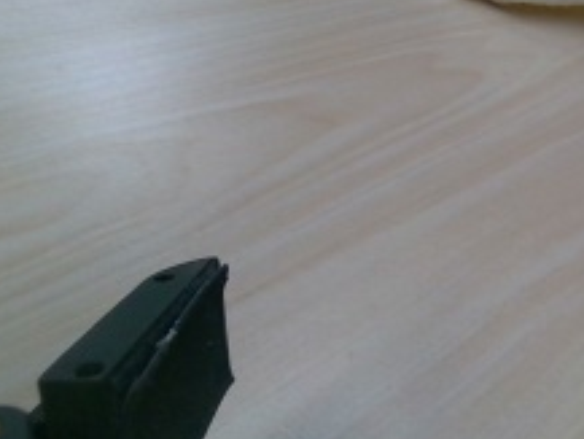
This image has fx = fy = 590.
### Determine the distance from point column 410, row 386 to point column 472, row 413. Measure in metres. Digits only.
0.018

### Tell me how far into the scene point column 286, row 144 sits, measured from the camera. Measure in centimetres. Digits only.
21.2

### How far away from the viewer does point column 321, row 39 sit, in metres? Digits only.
0.261

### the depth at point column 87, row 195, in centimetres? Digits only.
18.7

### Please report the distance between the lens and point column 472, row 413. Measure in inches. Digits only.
5.8

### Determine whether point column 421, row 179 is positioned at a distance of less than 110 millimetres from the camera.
no

